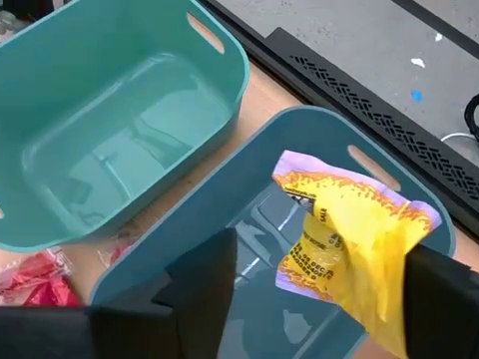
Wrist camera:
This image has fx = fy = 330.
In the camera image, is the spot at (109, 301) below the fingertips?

yes

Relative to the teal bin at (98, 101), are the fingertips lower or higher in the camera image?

lower

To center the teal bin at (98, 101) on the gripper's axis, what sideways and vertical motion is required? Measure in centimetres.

left: 17.9 cm, then up: 2.1 cm

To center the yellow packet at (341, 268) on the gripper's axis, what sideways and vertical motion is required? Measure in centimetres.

right: 0.8 cm, then down: 0.0 cm

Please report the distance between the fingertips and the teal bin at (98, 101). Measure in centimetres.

27.9 cm

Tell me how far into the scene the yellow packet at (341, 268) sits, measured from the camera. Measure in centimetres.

9.3 cm

